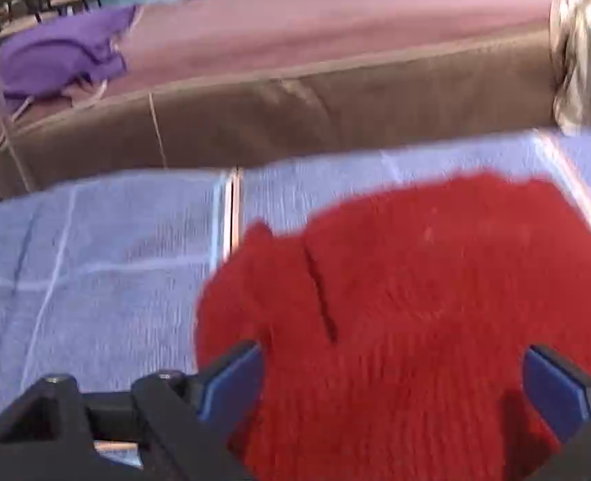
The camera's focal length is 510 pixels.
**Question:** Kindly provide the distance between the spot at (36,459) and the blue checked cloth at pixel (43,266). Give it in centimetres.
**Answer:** around 38.0 centimeters

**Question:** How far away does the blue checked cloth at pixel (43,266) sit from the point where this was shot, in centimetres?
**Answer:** around 40.1 centimeters

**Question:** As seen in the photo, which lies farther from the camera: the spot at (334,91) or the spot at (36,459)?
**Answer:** the spot at (334,91)

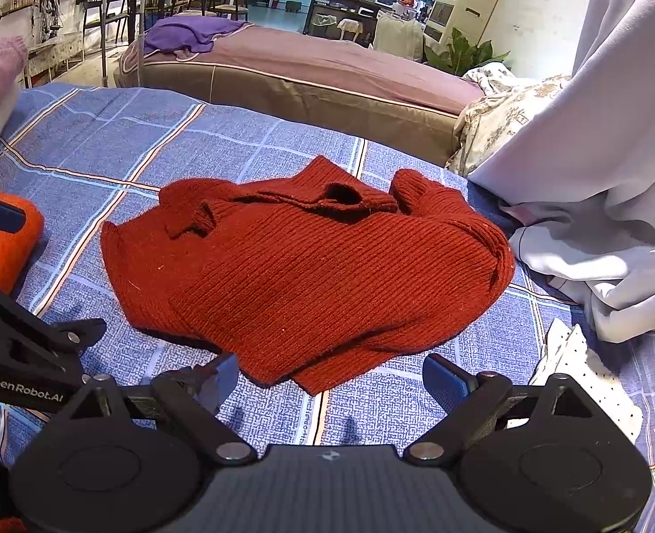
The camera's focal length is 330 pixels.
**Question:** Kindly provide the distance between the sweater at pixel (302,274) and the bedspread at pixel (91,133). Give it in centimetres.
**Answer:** around 48.0 centimeters

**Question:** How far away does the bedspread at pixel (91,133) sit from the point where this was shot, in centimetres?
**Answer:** around 42.2 centimeters

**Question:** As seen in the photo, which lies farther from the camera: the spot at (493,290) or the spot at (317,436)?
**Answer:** the spot at (493,290)

